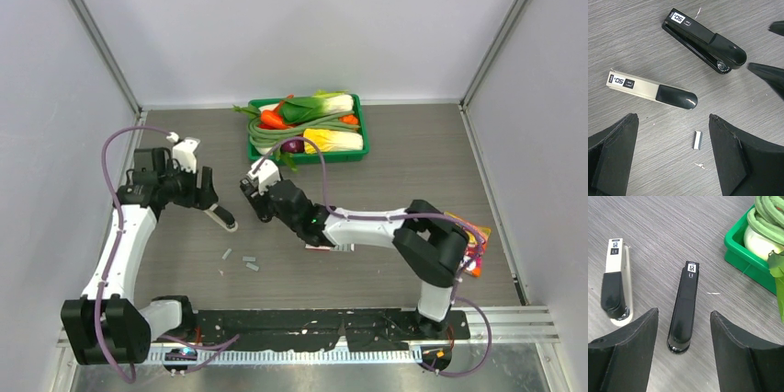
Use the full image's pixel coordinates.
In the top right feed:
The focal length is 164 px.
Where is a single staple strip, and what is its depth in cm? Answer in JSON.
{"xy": [697, 139], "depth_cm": 31.5}
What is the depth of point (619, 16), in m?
0.279
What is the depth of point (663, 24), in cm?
28.7
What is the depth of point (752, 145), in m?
0.076
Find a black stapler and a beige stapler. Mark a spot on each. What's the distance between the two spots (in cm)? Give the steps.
Black stapler: pixel (705, 42), depth ≈ 25.3 cm
Beige stapler: pixel (653, 89), depth ≈ 24.9 cm
Difference in the image plane ≈ 10.9 cm
Depth difference = 25.3 - 24.9 = 0.4 cm
Distance = √(difference in the image plane² + depth difference²) = √(10.9² + 0.4²) = 10.9 cm
